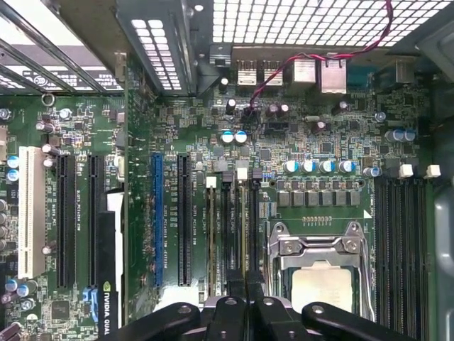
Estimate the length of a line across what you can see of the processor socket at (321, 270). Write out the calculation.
Physical span ≈ 7.5 cm
Endpoints: (265, 271), (369, 270)
Span in pixels = √((369 − 265)² + (271 − 270)²) = 104 px
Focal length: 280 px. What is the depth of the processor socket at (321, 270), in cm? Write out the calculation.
Depth = focal length × physical span ÷ span in pixels = 280 × 7.5 ÷ 104 = 20.2 cm
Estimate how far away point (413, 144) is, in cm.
21.1
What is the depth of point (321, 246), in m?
0.20
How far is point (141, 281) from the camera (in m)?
0.15
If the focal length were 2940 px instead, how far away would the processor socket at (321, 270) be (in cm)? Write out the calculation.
Depth = focal length × physical span ÷ span in pixels = 2940 × 7.5 ÷ 104 = 212.0 cm
